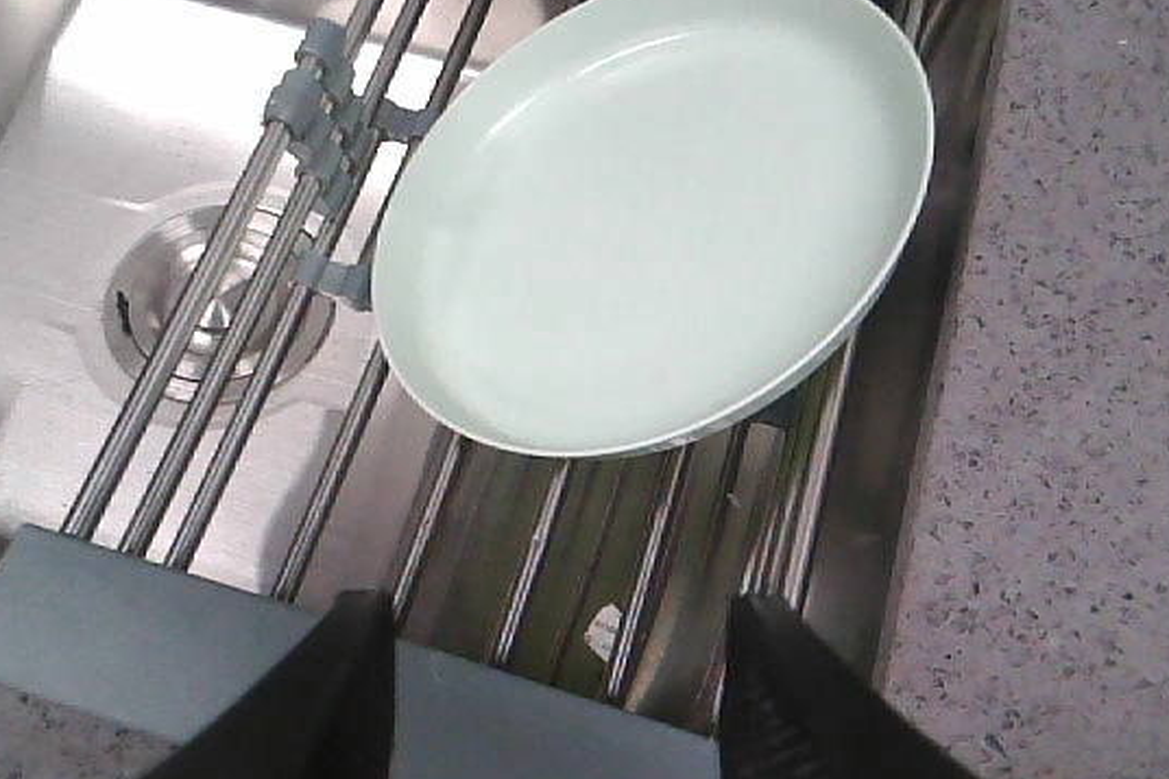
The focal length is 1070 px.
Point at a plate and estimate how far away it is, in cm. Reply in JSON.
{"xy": [657, 212], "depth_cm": 35.6}
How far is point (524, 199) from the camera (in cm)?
38.0
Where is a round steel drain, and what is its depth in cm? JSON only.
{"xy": [147, 284], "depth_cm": 52.3}
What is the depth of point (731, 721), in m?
0.113
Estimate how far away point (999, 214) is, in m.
0.305
